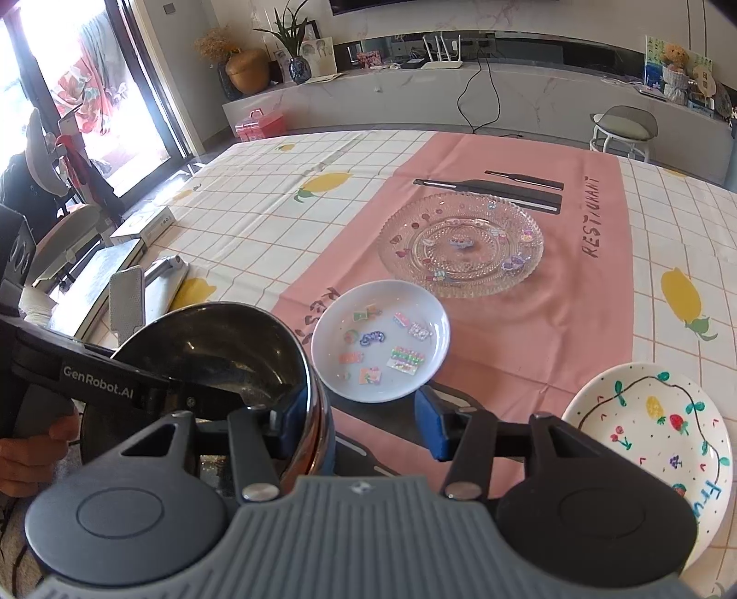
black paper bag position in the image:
not visible
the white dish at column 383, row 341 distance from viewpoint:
24.6 centimeters
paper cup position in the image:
paper cup not visible
